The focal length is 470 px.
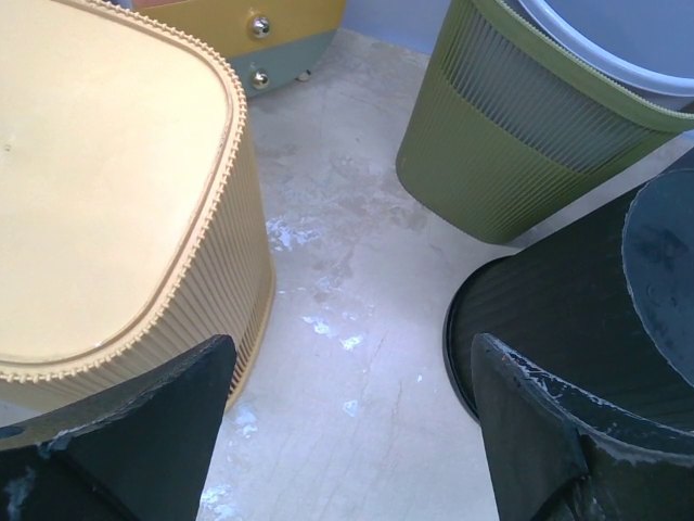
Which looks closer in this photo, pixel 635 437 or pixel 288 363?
pixel 635 437

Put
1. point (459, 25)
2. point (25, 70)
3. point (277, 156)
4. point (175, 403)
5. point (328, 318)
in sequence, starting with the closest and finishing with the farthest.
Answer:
point (175, 403)
point (25, 70)
point (459, 25)
point (328, 318)
point (277, 156)

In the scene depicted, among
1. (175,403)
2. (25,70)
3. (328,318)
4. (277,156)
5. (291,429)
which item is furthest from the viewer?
(277,156)

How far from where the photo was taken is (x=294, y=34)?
0.529 meters

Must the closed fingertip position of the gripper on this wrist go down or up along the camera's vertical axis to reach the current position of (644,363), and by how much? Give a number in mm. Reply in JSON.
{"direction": "down", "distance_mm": 42}

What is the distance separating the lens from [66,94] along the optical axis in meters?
0.244

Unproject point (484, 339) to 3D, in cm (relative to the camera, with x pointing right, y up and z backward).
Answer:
(4.1, -2.3, -13.7)

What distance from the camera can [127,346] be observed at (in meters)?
0.209

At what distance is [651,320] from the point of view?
285 millimetres

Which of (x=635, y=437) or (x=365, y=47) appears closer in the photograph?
(x=635, y=437)

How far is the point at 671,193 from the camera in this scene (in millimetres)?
321

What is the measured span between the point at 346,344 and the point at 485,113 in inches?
11.08

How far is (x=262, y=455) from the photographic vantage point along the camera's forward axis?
0.471 meters

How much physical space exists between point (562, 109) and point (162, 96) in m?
0.292

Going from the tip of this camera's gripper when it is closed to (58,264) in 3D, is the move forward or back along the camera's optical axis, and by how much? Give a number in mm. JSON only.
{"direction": "forward", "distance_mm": 67}

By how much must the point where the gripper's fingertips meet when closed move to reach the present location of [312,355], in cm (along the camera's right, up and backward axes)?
(-3.9, -7.8, -36.6)

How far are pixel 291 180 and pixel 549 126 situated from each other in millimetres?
313

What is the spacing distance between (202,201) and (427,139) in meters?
0.333

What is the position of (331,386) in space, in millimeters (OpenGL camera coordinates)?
(-16, -136, -505)

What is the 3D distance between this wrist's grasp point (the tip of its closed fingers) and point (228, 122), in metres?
0.158

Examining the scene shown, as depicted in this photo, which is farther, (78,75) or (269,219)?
(269,219)

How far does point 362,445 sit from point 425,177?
31.1cm

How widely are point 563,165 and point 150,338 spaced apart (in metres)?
0.371

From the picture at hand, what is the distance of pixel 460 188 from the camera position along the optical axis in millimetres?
528

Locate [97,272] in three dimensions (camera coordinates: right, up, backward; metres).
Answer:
(-0.112, -0.006, -0.217)

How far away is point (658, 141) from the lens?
14.15 inches

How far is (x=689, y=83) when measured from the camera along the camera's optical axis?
0.315m
